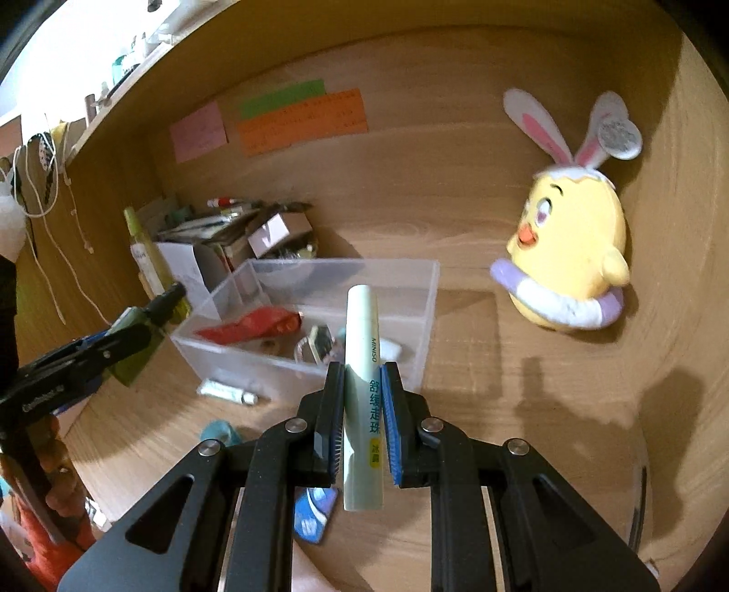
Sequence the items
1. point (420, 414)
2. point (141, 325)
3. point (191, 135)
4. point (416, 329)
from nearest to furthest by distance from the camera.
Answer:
point (420, 414)
point (141, 325)
point (416, 329)
point (191, 135)

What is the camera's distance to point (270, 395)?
10.24 inches

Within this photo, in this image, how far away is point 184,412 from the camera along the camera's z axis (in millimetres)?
263

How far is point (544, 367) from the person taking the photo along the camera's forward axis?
0.767ft

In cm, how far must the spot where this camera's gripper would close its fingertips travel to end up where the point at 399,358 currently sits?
16.2

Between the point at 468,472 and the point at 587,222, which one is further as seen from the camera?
the point at 587,222

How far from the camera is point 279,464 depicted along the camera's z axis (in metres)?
0.061

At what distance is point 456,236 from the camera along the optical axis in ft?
1.242

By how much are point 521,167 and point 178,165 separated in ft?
1.950

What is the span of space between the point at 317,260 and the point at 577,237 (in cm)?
28.4

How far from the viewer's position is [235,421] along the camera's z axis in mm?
250

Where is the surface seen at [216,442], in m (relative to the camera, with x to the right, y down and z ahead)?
(-0.041, 0.041, 0.067)

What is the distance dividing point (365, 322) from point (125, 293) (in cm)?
54.8

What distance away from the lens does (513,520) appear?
0.045m

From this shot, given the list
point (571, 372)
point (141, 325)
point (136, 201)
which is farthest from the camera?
point (136, 201)

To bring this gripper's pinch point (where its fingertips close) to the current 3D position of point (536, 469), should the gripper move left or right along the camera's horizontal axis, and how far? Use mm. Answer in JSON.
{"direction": "right", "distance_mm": 46}

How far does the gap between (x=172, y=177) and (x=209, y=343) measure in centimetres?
44.1

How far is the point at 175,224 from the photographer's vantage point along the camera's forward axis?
0.450 m

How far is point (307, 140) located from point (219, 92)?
0.637 ft

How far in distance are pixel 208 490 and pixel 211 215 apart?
0.456 metres

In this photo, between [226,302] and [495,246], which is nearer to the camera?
[226,302]

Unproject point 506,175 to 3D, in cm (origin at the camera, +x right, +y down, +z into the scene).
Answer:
(19.2, -16.5, 30.3)

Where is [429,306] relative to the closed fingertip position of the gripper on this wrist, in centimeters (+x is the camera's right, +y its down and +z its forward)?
(5.8, -3.3, 10.2)

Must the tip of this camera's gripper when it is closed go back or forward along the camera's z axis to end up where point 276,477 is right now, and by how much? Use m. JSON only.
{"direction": "back", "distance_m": 0.073}

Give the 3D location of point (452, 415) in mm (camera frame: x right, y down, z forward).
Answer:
(81, 99, 221)

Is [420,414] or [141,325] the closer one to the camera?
[420,414]

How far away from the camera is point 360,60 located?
0.856 ft
